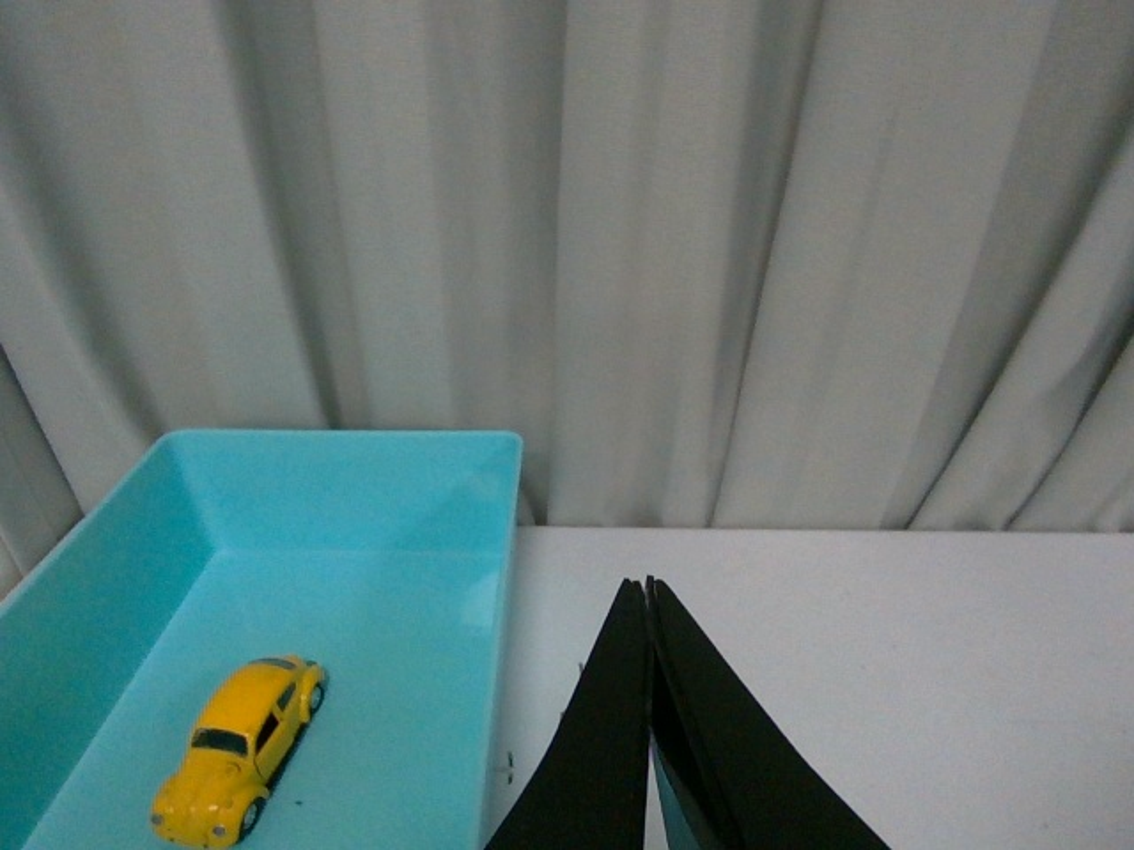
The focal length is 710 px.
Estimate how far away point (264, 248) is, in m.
0.405
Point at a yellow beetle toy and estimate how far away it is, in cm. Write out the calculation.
Location: (236, 776)
Edges: (196, 727), (280, 773)
Apparent span = √((280 - 196)² + (773 - 727)²) = 96 px
Actual span ≈ 4.8 cm
Depth = focal length × actual span / apparent span = 710 × 4.8 / 96 = 35.5 cm
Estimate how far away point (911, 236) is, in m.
0.403
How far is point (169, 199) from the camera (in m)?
0.395
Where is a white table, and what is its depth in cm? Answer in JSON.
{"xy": [922, 673], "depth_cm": 44.5}
